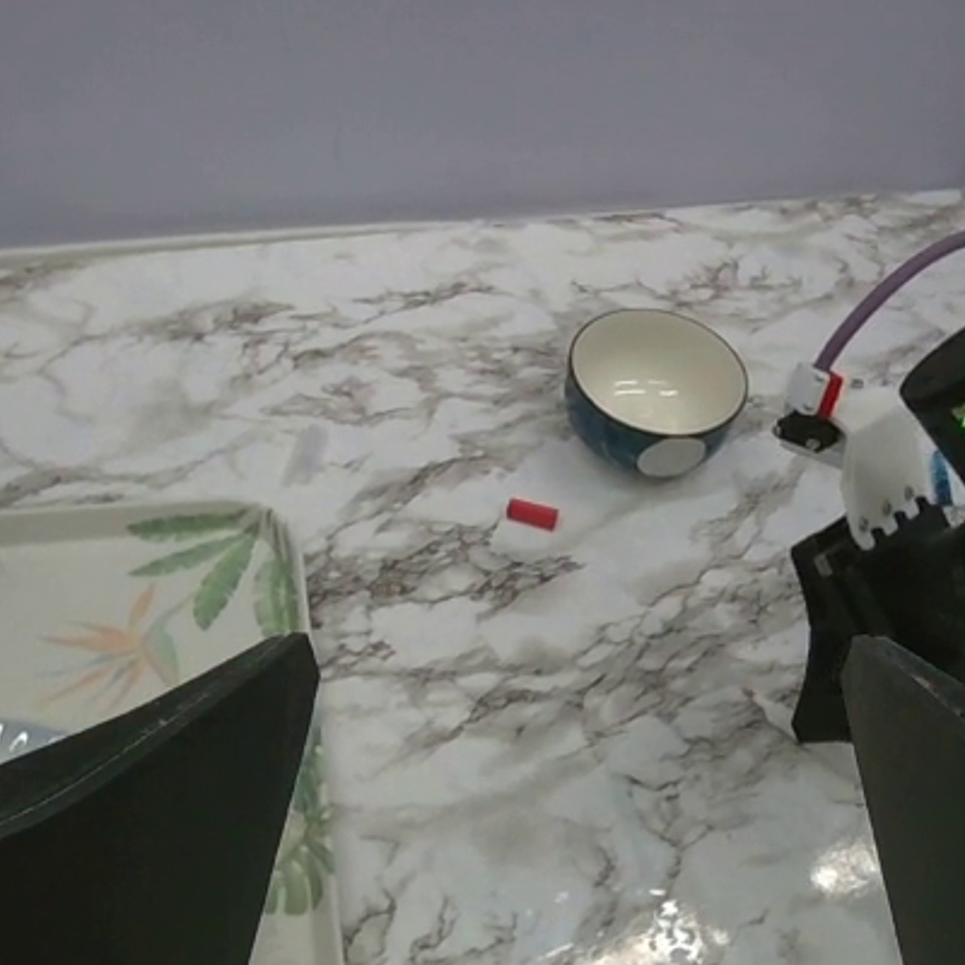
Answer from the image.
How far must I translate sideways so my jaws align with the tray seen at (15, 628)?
Best guess: 0.290 metres left.

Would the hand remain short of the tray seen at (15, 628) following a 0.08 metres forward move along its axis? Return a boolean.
true

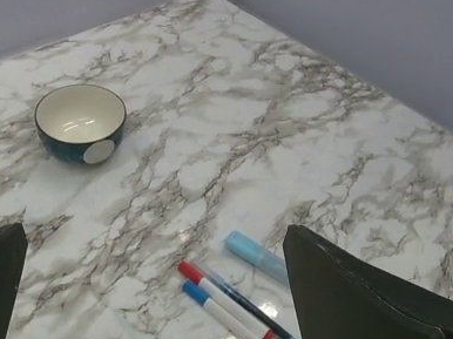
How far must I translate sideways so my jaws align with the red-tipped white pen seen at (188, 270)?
Best guess: 0.022 metres right.

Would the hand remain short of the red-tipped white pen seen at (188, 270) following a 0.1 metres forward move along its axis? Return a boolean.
true

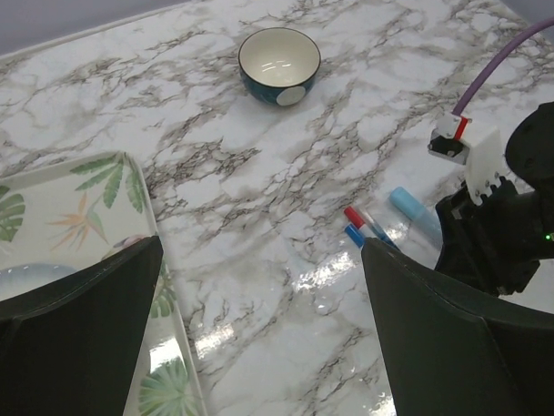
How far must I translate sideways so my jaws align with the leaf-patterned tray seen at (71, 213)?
Best guess: 0.247 metres left.

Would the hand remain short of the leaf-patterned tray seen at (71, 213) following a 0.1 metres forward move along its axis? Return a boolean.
true

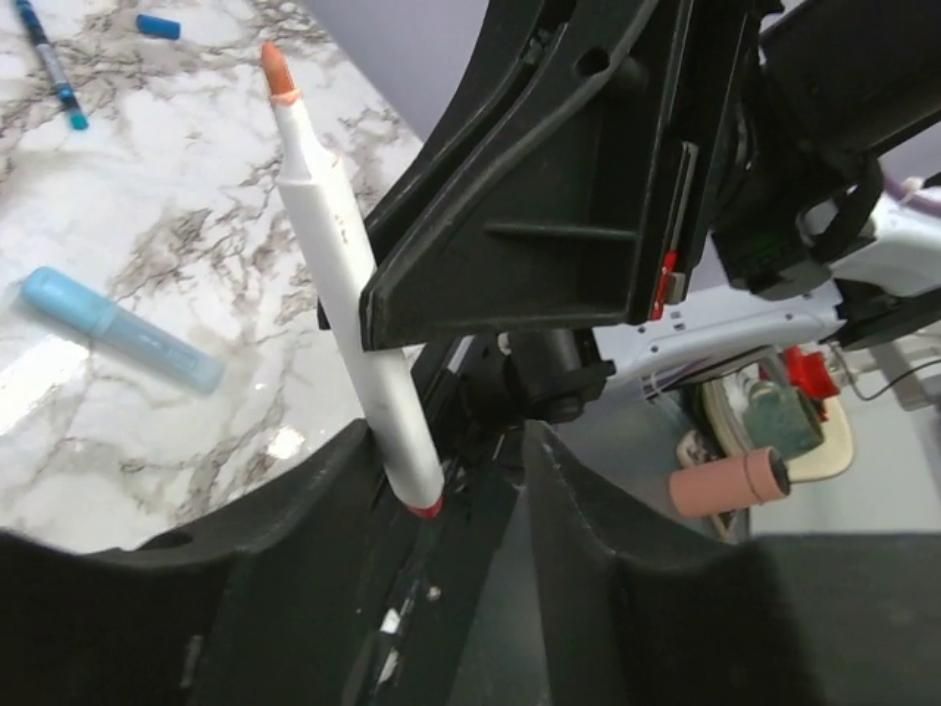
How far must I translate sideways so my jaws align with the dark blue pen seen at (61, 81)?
Best guess: 0.271 metres left.

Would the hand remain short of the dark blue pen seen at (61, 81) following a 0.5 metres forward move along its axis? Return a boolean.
false

